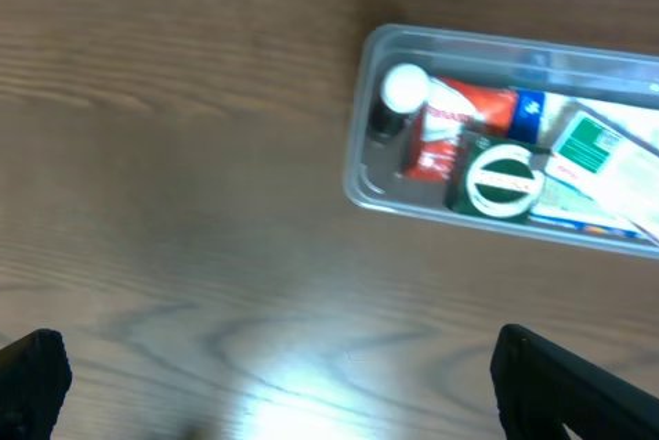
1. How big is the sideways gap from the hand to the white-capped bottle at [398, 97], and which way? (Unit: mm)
88 mm to the right
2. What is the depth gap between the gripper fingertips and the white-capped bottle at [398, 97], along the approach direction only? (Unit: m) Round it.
approx. 0.23 m
